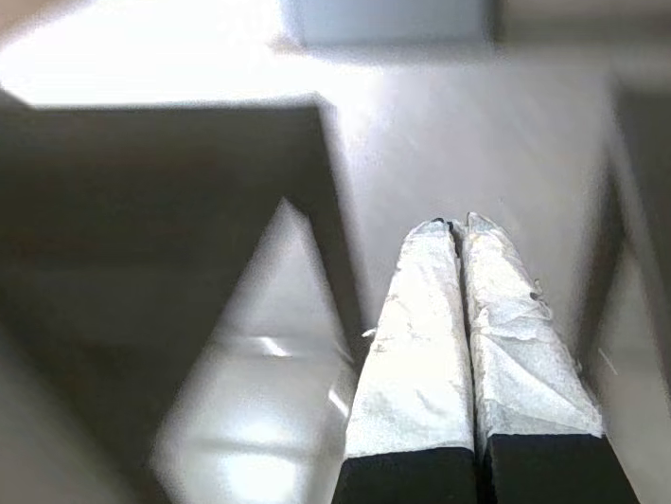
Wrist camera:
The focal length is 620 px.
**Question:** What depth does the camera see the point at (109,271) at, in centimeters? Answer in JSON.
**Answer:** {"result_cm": 43.5}

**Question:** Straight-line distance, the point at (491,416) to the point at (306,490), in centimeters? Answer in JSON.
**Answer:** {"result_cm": 90.7}

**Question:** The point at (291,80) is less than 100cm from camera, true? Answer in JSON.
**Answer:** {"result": false}

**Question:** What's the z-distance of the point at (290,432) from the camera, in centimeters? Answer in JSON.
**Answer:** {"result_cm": 101.0}

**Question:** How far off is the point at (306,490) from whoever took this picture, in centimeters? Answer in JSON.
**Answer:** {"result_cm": 92.5}

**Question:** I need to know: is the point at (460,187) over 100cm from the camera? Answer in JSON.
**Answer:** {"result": true}

